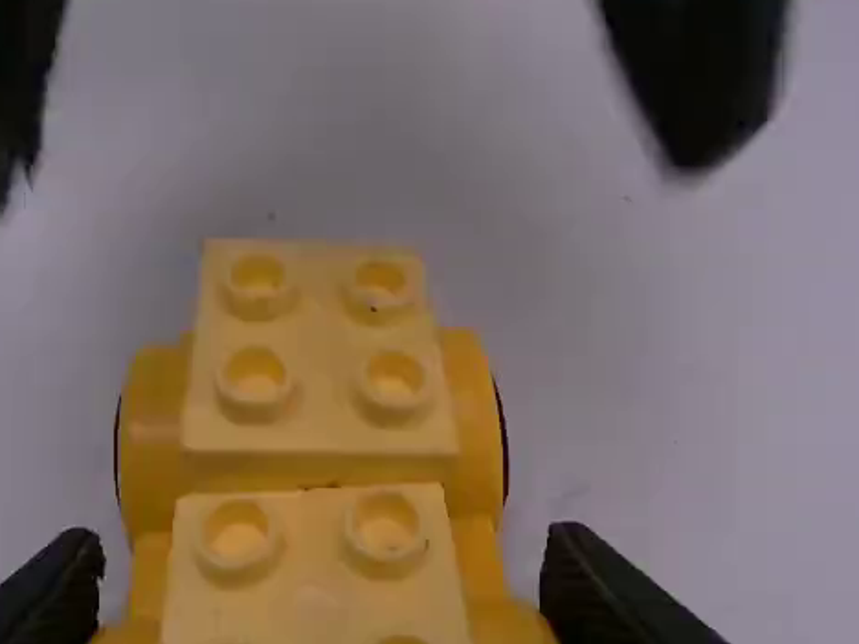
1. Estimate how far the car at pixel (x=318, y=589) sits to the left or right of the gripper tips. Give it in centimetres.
0.2 cm left.
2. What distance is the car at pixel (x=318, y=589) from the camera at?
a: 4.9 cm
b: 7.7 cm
b
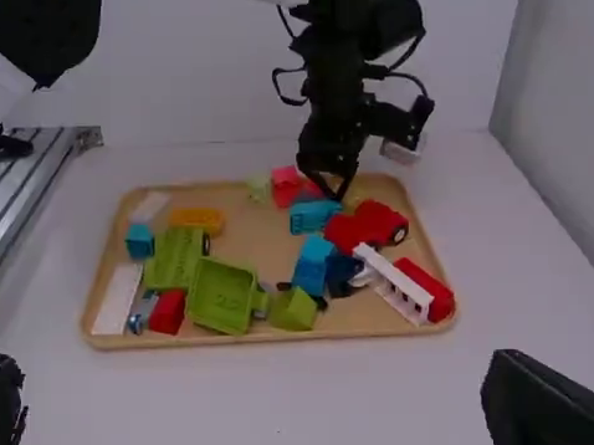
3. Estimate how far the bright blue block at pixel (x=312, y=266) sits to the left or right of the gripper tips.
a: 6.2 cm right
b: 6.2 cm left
a
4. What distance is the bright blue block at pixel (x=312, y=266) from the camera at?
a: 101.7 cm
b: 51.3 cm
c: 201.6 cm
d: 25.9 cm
b
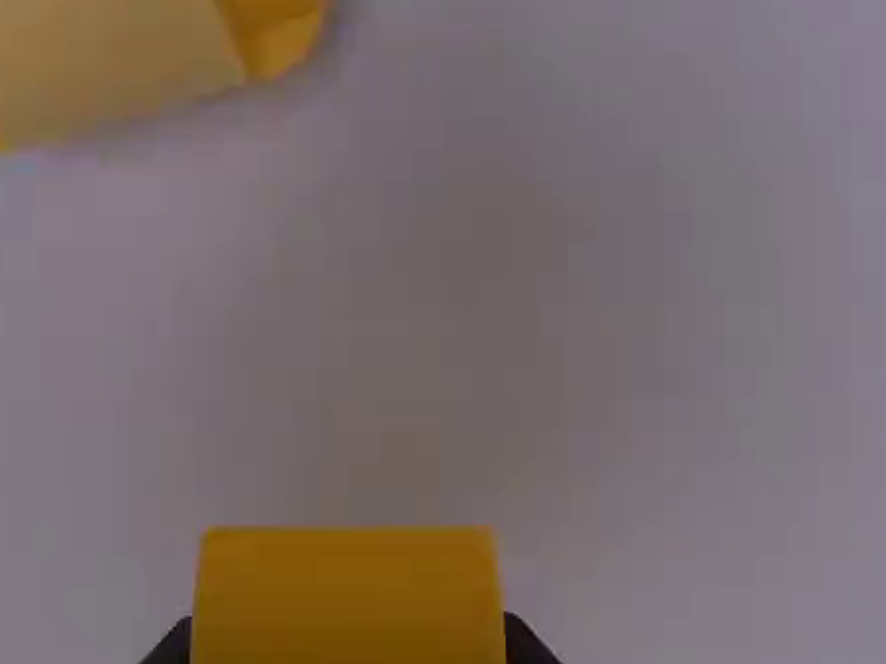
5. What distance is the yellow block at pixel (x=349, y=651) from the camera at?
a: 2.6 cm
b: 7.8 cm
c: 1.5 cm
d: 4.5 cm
b
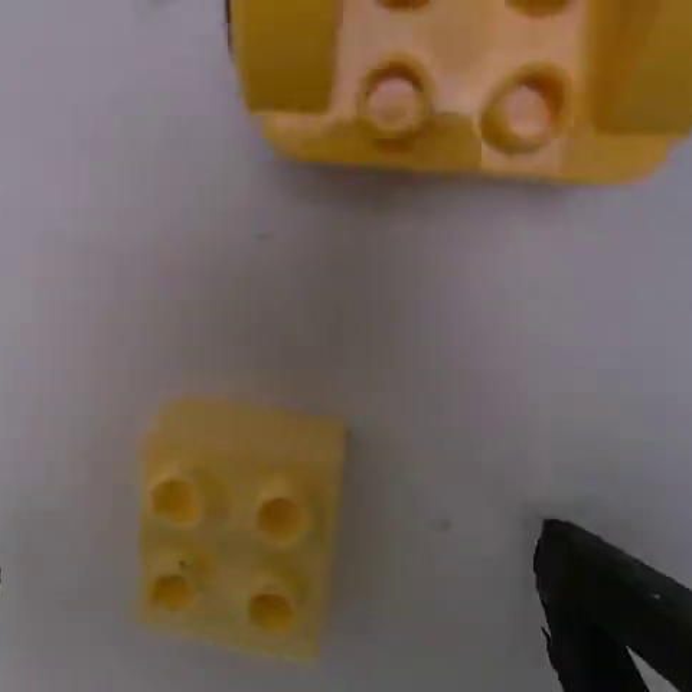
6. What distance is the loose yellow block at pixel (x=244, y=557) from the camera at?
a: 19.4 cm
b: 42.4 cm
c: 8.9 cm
c
